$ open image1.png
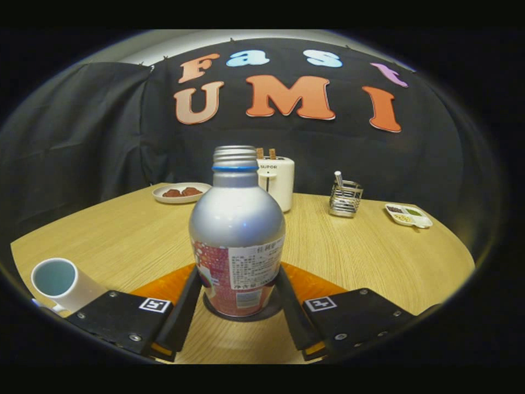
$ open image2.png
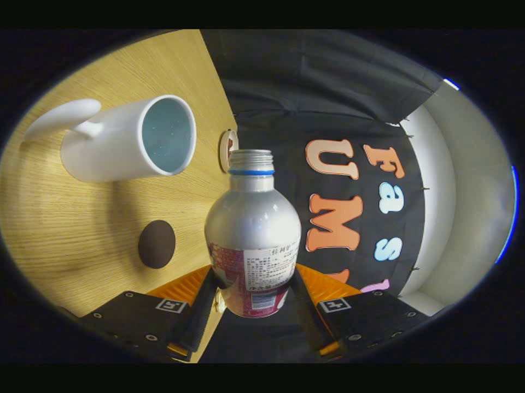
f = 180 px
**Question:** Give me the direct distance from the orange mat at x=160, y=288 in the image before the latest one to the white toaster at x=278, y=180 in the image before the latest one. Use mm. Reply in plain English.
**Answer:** roughly 437 mm

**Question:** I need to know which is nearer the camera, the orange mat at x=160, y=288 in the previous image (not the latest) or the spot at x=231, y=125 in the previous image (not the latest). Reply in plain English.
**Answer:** Closer: the orange mat at x=160, y=288 in the previous image (not the latest)

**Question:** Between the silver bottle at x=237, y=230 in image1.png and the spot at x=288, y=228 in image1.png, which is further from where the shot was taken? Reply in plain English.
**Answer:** The spot at x=288, y=228 in image1.png, it's more distant.

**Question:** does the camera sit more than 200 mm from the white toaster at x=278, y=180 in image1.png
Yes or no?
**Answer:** yes

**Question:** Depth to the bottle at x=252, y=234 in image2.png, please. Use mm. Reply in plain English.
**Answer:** 96 mm.

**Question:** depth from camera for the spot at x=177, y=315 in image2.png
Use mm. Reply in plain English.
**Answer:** The camera is 57 mm from the spot at x=177, y=315 in image2.png.

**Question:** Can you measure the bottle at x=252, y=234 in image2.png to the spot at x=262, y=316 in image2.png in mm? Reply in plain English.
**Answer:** roughly 99 mm

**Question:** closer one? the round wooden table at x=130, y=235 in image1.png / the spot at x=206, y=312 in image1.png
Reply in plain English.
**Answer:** The spot at x=206, y=312 in image1.png is the nearer one.

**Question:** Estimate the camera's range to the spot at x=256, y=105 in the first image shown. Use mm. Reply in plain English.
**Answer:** Close to 702 mm.

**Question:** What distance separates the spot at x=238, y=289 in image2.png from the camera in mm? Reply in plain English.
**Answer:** The depth is 109 mm.

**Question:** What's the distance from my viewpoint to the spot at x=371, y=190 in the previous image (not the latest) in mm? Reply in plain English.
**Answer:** It's 680 mm away.

